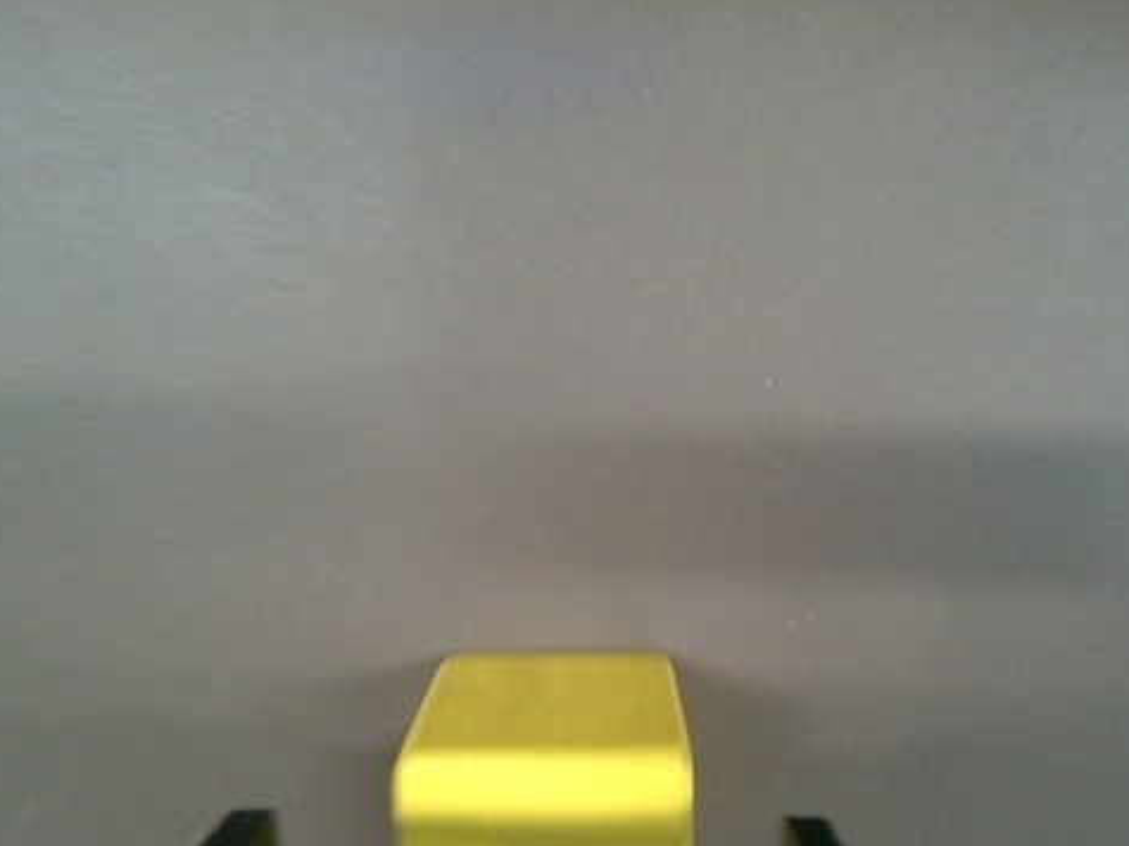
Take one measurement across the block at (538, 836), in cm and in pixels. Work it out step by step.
Actual size ≈ 5.0 cm
Edge pixels: (396, 840), (693, 833)
Size in the image = √((693 − 396)² + (840 − 833)²) = 297 px
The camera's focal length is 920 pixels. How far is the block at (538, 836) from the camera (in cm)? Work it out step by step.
Depth = focal length × actual size ÷ size in the image = 920 × 5.0 ÷ 297 = 15.5 cm
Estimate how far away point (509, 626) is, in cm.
20.0
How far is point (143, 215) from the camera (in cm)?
18.3
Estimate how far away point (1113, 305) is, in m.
0.185
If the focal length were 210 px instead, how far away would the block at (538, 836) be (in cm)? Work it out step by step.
Depth = focal length × actual size ÷ size in the image = 210 × 5.0 ÷ 297 = 3.5 cm
